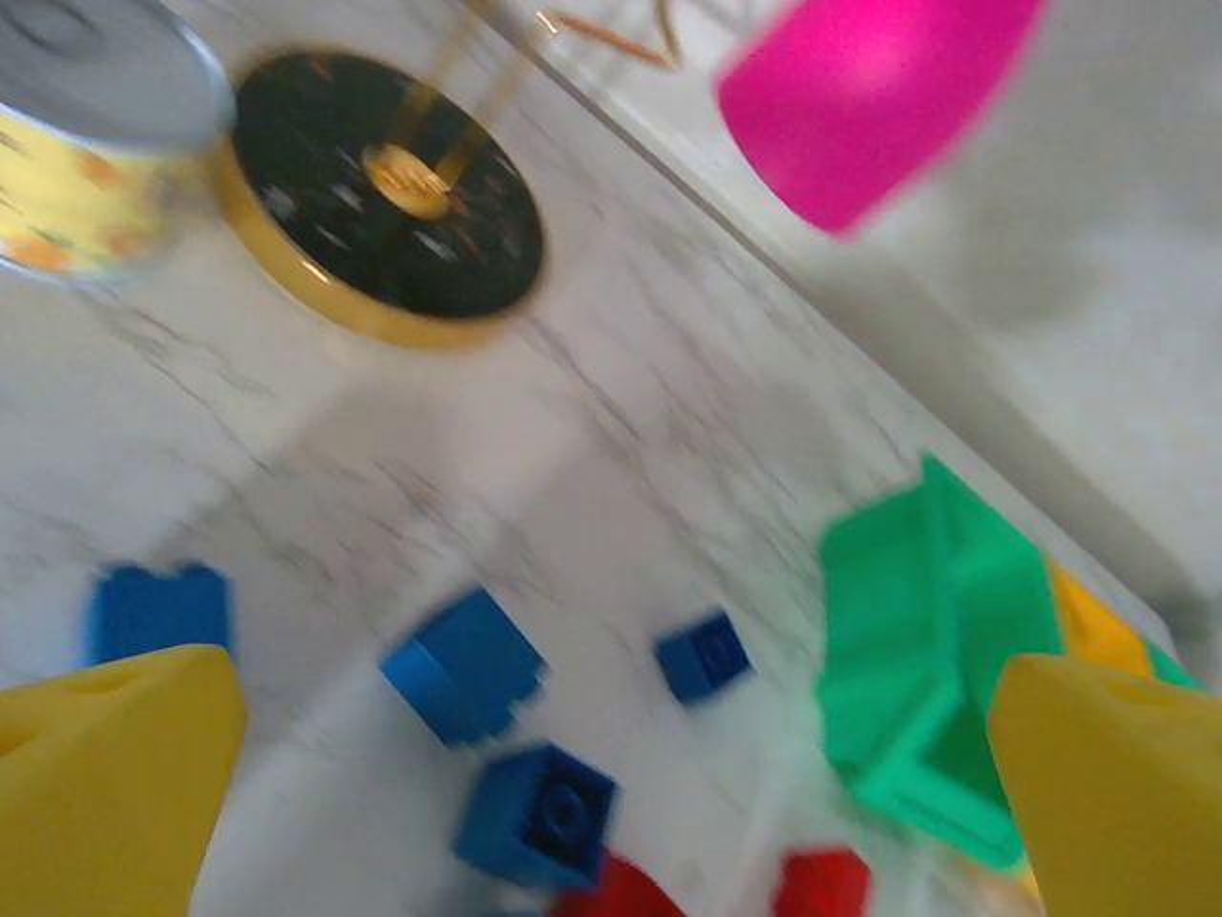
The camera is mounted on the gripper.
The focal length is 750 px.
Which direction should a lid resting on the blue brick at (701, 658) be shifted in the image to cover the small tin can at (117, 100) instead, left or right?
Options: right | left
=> left
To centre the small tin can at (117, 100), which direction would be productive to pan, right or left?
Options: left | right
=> left
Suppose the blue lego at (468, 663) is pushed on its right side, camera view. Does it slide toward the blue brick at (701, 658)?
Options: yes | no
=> no
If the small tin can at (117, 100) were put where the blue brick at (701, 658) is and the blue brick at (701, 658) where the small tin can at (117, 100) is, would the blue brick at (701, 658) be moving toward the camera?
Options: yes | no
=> yes
